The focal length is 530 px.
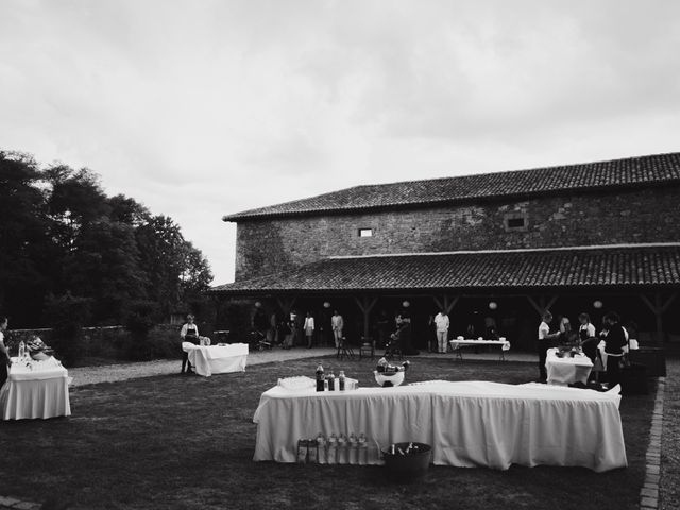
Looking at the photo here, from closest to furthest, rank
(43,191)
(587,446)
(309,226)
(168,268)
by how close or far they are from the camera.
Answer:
(587,446), (309,226), (43,191), (168,268)

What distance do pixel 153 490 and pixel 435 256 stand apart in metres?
19.6

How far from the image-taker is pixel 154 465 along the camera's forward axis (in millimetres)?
5344

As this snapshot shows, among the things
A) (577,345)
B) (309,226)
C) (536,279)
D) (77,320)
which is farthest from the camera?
(309,226)

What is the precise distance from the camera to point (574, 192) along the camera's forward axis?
2139cm

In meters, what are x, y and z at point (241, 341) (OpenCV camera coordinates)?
(-4.03, 3.55, 21.58)

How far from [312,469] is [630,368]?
7.26 meters

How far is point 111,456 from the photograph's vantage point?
570 cm

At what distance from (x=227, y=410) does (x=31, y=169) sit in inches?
1191

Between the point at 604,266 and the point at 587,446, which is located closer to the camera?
the point at 587,446

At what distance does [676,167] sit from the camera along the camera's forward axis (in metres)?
20.7

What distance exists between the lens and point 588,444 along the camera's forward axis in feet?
17.2

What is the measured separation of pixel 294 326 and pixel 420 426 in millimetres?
17789

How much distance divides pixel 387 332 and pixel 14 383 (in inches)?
618

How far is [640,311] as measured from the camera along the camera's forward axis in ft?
63.9

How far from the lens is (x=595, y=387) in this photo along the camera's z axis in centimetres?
748

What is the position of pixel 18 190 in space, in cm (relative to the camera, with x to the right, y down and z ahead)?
(-1892, -378, 3100)

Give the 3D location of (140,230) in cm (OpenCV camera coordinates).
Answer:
(-1669, -209, 4412)

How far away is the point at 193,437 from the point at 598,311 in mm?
17771

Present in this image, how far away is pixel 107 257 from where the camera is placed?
3328cm

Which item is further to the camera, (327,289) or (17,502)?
(327,289)

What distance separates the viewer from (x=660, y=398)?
927 cm

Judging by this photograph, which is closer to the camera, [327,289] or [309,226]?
[327,289]
